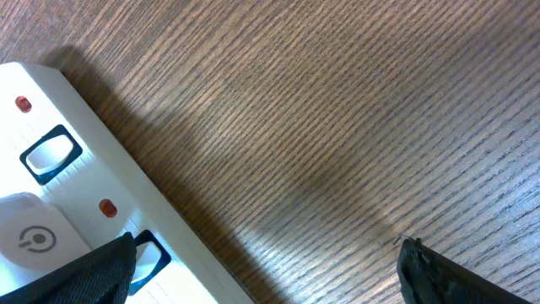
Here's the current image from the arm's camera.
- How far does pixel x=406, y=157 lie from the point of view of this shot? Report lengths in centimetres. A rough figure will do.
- Its depth is about 10 centimetres.
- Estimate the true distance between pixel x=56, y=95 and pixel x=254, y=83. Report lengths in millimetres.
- Around 81 millimetres, point to point.
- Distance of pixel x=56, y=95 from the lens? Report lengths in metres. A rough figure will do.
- Close to 0.11 metres.
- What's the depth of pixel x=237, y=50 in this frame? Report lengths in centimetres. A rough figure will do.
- Around 11 centimetres.
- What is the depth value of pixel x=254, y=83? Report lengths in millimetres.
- I'd say 106 millimetres.
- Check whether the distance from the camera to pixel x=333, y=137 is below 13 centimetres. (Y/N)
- Y
